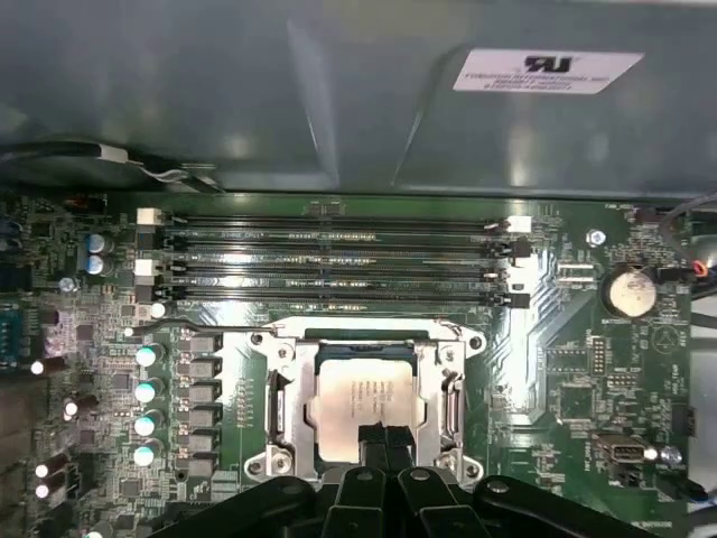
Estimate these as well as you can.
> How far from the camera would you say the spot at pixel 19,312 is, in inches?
8 inches.
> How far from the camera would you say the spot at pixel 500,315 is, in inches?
8 inches.
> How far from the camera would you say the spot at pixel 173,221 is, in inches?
7 inches.
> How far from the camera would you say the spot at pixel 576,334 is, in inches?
8 inches.
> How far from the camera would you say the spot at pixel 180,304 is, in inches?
8 inches.
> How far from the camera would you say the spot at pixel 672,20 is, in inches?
3 inches.
